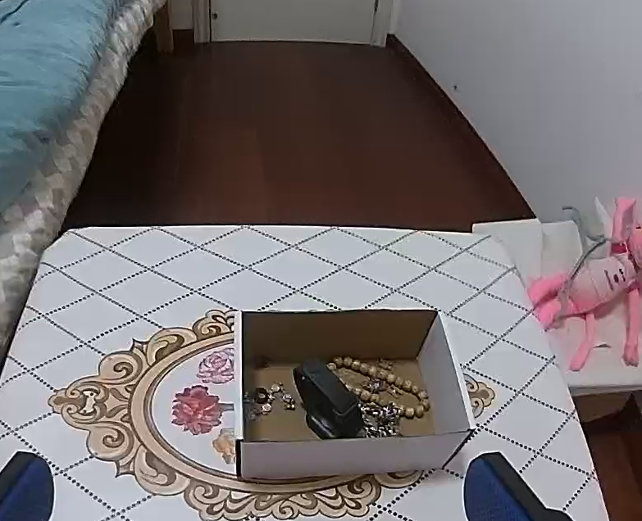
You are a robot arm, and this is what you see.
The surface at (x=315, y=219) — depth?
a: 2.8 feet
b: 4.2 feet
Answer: b
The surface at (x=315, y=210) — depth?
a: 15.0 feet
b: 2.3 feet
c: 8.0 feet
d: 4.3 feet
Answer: d
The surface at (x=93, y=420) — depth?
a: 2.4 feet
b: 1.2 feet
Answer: b
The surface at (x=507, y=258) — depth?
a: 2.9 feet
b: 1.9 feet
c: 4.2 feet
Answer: b
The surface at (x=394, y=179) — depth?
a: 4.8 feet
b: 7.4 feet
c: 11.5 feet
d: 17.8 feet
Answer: a
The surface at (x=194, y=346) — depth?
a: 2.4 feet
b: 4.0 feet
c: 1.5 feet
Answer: c
